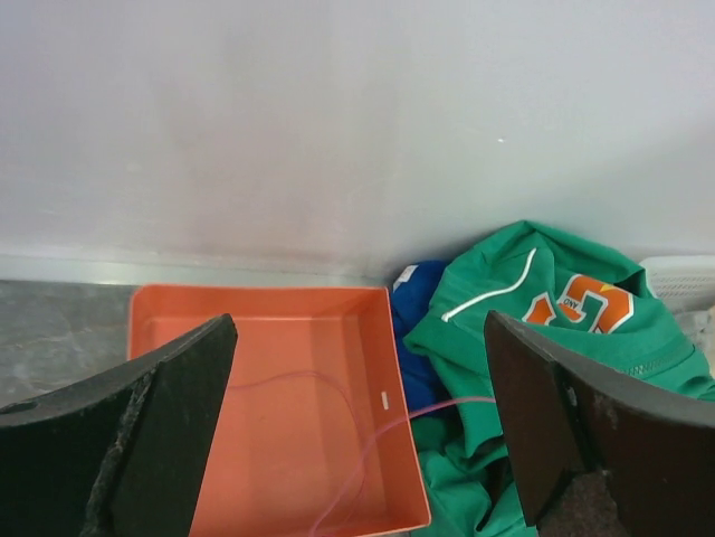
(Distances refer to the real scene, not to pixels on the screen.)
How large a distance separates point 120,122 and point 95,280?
0.520ft

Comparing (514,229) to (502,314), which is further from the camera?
(514,229)

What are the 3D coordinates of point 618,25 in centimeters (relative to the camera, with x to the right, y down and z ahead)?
(14.6, -14.0, 24.8)

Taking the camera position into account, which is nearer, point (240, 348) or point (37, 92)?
point (37, 92)

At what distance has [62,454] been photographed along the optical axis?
0.065 metres

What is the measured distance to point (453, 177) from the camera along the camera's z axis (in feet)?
1.151

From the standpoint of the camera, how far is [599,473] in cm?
7.7

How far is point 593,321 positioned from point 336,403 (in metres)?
0.223

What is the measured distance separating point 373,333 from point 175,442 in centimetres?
29.2

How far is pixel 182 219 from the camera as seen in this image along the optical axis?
13.78 inches

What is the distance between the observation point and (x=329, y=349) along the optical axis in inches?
15.75

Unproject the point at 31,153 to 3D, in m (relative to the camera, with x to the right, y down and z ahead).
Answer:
(-0.208, -0.073, 0.271)

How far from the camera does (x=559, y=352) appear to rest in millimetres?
105

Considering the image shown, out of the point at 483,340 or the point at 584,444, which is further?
the point at 483,340

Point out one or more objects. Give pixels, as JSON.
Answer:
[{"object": "pink wire", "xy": [388, 426]}]

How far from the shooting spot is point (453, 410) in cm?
39.7

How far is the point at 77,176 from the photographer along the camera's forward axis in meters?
0.292

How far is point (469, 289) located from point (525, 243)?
7.5 cm
